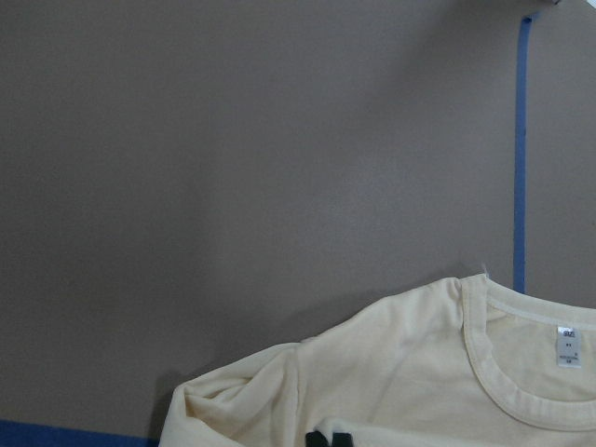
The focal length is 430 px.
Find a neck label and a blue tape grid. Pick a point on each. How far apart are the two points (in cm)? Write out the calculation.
Neck label: at (570, 337), depth: about 29.5 cm
Blue tape grid: at (15, 433), depth: about 18.1 cm
Offset across the image: about 30.5 cm
Depth offset = 29.5 - 18.1 = 11.4 cm
Straight-line distance = sqrt(offset across the image^2 + depth offset^2) = sqrt(30.5^2 + 11.4^2) = 32.6 cm
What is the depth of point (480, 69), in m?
0.325
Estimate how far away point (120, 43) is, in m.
0.235
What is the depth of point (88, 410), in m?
0.192
